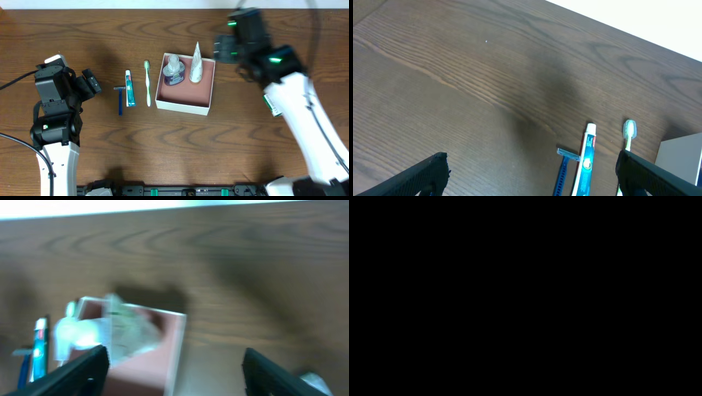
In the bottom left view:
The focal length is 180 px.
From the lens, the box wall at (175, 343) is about 0.37 m away.
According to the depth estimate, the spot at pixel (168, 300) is 0.40 m from the camera.
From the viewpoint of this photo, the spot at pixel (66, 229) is 0.50 m away.
